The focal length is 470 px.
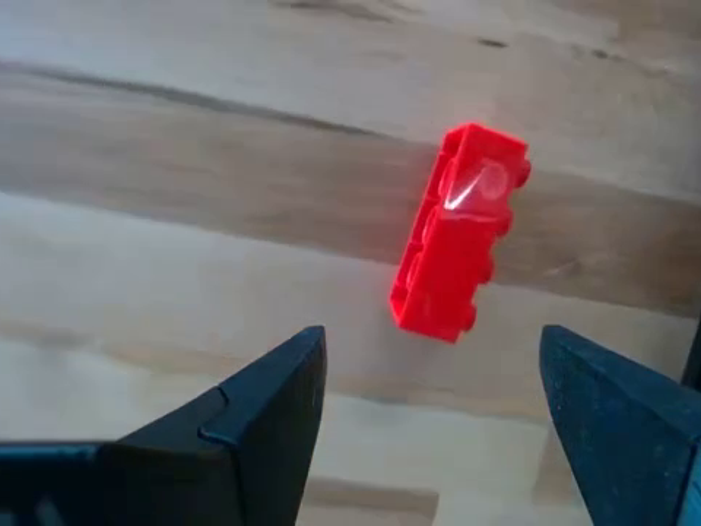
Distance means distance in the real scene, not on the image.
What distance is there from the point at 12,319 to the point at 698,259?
10.31 inches

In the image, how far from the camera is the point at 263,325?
0.591 feet

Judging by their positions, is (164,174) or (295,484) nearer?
(295,484)

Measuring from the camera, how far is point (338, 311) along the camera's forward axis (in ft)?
0.591

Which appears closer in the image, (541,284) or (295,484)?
(295,484)

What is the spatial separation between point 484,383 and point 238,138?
0.132 meters

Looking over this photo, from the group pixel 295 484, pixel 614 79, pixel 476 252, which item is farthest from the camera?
pixel 614 79

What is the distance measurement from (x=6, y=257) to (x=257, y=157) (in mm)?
93

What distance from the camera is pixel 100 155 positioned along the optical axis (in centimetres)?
16.7

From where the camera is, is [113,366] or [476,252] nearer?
[476,252]

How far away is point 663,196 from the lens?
17.5 cm

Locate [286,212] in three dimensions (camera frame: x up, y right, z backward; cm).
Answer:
(1.8, -2.2, -17.3)

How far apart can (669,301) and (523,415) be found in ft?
0.251

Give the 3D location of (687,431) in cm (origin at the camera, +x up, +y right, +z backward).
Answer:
(-2.2, 4.4, -5.7)

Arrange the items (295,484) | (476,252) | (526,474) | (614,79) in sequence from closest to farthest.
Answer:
(295,484), (476,252), (614,79), (526,474)

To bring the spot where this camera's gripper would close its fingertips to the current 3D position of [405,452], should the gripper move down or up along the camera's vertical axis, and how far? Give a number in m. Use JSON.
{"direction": "down", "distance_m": 0.059}

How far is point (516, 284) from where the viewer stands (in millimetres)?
180

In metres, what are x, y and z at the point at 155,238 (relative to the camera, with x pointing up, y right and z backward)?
(0.008, -0.068, -0.173)

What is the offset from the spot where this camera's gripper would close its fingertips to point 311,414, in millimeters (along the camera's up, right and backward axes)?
(-10, -28, 17)

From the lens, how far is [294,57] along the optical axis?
0.535 ft

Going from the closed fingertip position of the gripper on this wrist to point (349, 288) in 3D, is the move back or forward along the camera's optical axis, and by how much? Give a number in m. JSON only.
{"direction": "forward", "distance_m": 0.071}

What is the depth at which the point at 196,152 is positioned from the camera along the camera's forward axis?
0.168m

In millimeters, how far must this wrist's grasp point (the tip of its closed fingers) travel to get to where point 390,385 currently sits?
84

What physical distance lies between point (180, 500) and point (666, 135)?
19.9cm

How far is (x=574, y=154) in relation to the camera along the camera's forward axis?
17.1 cm

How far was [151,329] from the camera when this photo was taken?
179mm

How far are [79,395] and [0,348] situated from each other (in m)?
0.031
